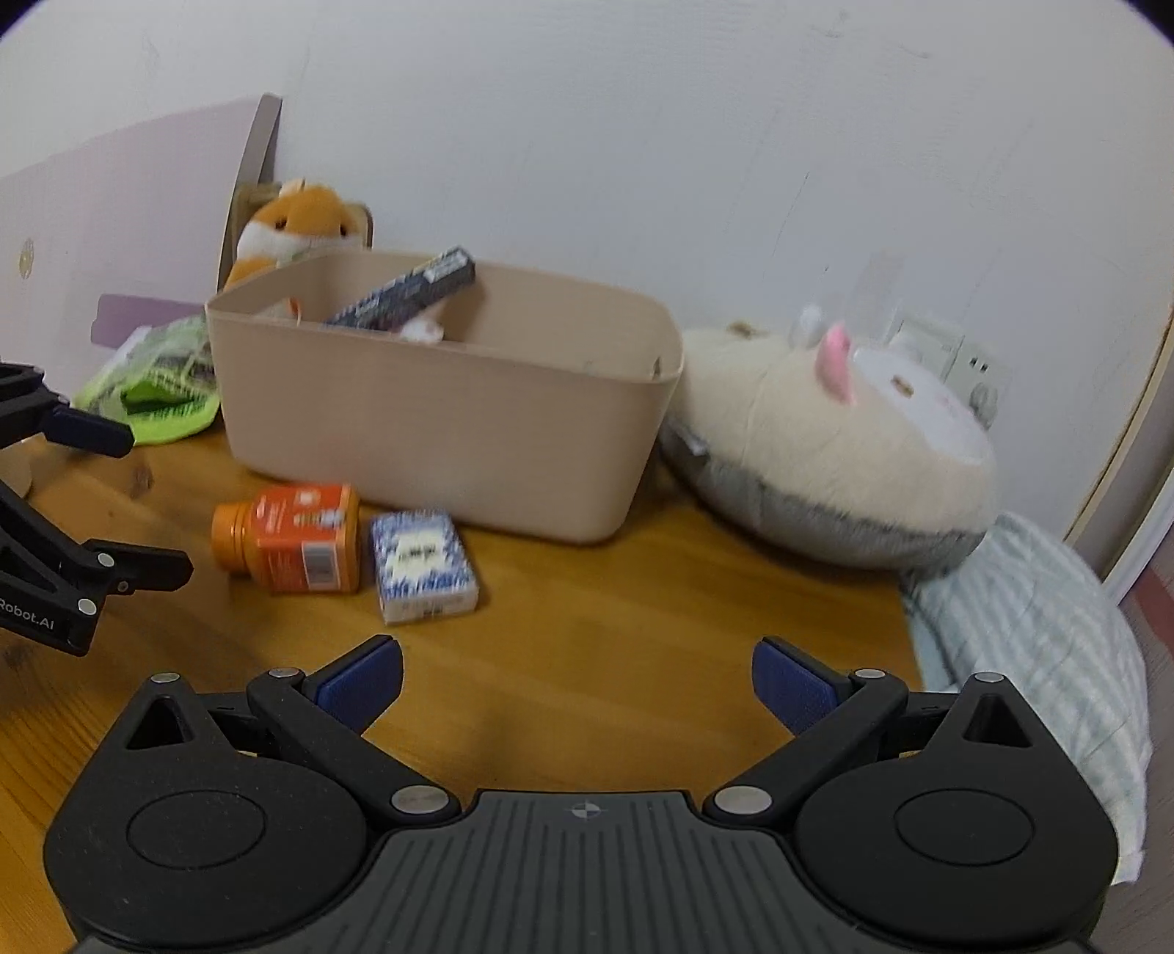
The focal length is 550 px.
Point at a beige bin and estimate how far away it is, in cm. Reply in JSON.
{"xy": [455, 434], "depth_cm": 27.9}
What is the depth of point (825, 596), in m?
0.345
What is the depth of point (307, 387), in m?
0.267
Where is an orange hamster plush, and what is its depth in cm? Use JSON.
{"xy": [293, 221], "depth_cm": 37.2}
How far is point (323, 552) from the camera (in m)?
0.244
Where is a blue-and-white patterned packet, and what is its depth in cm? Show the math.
Pixel: (422, 566)
Edges: (375, 572), (468, 556)
Size in the image = sqrt((468 - 375)^2 + (572 - 556)^2) = 94 px
Real size: about 4.8 cm
Depth = focal length * real size / size in the image = 550 * 4.8 / 94 = 28.1 cm
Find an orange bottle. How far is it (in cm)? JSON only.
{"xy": [293, 536], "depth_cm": 24.0}
